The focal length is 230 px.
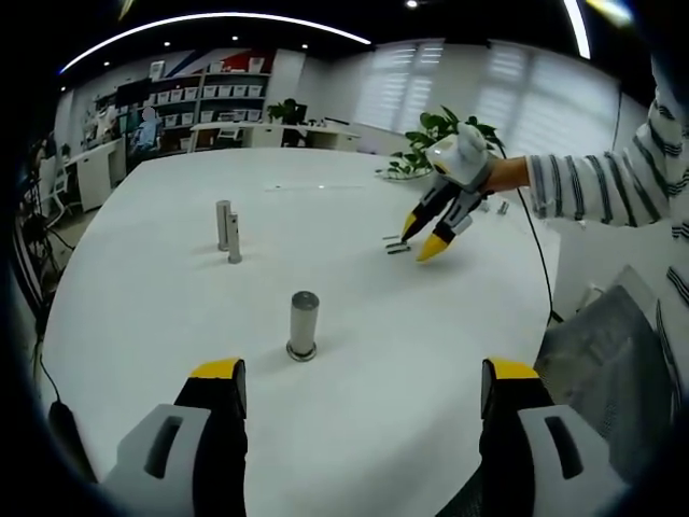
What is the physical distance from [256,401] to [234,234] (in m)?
0.183

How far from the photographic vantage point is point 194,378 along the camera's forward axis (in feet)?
0.227

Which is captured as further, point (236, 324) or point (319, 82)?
point (319, 82)

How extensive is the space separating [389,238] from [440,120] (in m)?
0.666

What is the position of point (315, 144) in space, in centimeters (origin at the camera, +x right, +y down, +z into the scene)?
(-72.4, -193.4, 333.0)

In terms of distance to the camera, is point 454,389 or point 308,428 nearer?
point 308,428

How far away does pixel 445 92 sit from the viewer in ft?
7.178

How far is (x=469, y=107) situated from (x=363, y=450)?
3.042 m

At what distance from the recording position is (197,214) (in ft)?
1.056

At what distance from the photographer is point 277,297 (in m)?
0.230

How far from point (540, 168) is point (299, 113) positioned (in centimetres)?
366.8

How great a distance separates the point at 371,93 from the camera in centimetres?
314.4

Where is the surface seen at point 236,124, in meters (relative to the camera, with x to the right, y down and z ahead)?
(-1.632, -1.826, 2.267)

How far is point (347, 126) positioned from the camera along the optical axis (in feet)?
11.296

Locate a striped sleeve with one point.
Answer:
[604, 182]

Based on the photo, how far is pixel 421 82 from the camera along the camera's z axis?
7.864 ft

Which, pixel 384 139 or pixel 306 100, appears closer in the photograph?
pixel 384 139

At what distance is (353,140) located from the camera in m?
2.993

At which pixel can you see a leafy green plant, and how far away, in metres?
(448,127), 0.742 metres
